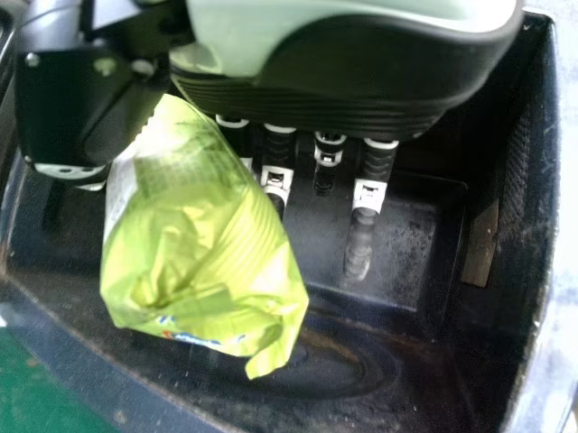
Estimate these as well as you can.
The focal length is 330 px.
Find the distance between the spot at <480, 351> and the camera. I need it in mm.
The camera is 147 mm from the spot at <480, 351>.
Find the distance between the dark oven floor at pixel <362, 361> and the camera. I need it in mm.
The camera is 246 mm from the dark oven floor at pixel <362, 361>.
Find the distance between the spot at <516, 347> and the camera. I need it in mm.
The camera is 96 mm from the spot at <516, 347>.
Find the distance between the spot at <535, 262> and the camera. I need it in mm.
The camera is 101 mm from the spot at <535, 262>.
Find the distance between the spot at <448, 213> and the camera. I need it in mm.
The camera is 373 mm from the spot at <448, 213>.
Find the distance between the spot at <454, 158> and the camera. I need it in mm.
The camera is 305 mm from the spot at <454, 158>.
